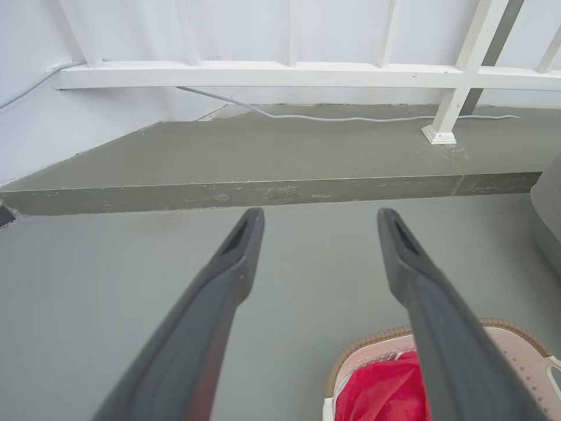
> Is the white railing at [300, 73] less than 30 cm away from where the picture was taken? (Y/N)
N
> Give me the range from the camera to the raised concrete step at [265, 158].
about 65.8 cm
> How far is the spot at pixel [314, 310] from where the picture was taken?
about 49.7 cm
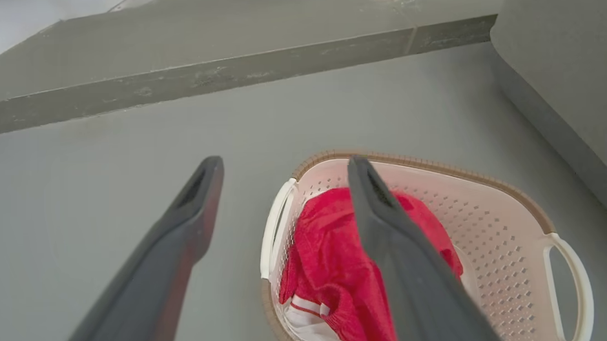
> Is the raised concrete step at [184, 49] less than 77 cm away from where the picture was taken? (Y/N)
Y
> Give me the range from the camera to the spot at pixel [488, 277].
about 40.9 cm
> How far is the spot at pixel [329, 22] from where the picture was taken?
about 63.7 cm
